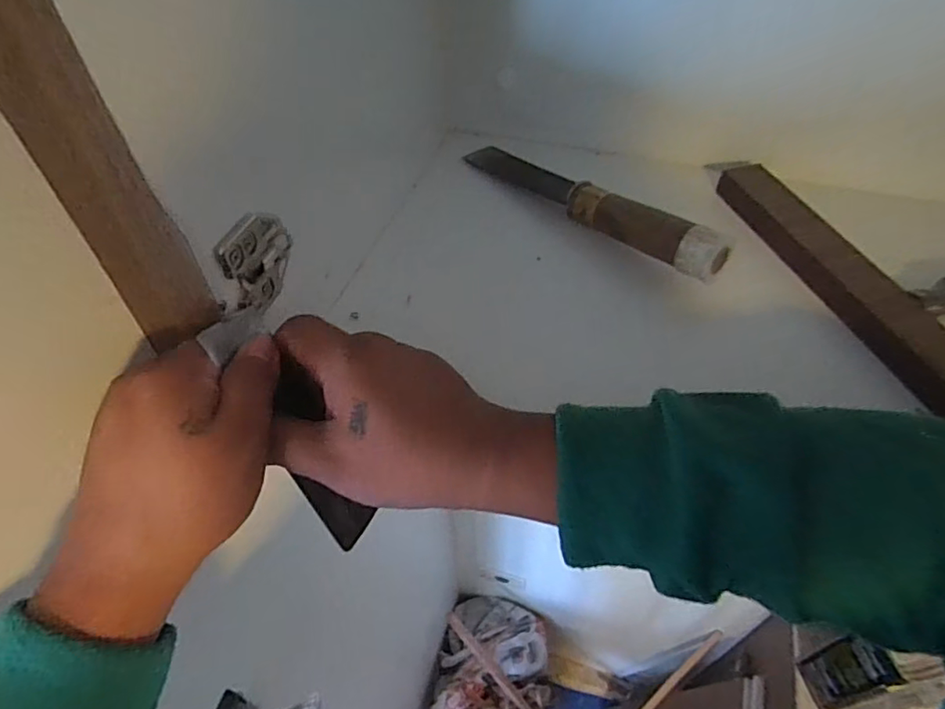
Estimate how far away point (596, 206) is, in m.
0.424
